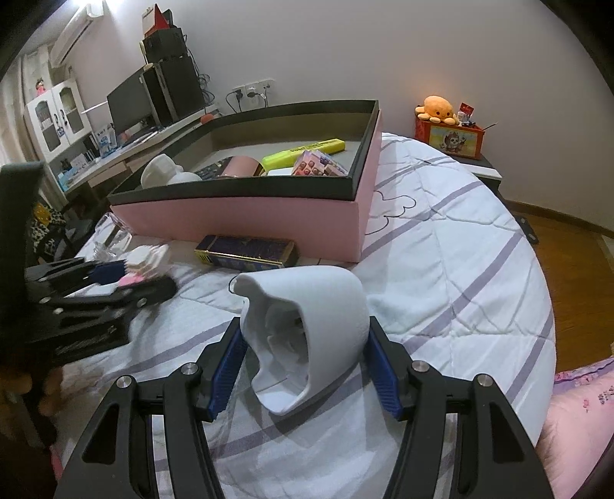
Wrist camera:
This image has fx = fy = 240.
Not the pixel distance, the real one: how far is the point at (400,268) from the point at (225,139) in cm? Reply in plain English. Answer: Taking depth into account, the point at (400,268) and the point at (225,139) are 35.1 cm apart.
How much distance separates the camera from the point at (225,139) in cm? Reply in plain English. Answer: The z-distance from the camera to the point at (225,139) is 34.3 cm.
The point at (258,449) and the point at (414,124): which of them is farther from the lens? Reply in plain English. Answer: From the camera's viewpoint, the farther of the point at (258,449) and the point at (414,124) is the point at (414,124).
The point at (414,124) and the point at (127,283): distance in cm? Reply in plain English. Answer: The point at (414,124) and the point at (127,283) are 133.2 cm apart.
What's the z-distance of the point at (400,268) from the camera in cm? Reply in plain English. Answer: Measured from the camera, the point at (400,268) is 13.3 cm away.
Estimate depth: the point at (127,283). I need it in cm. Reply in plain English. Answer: Looking through the camera, the point at (127,283) is about 13.2 cm away.
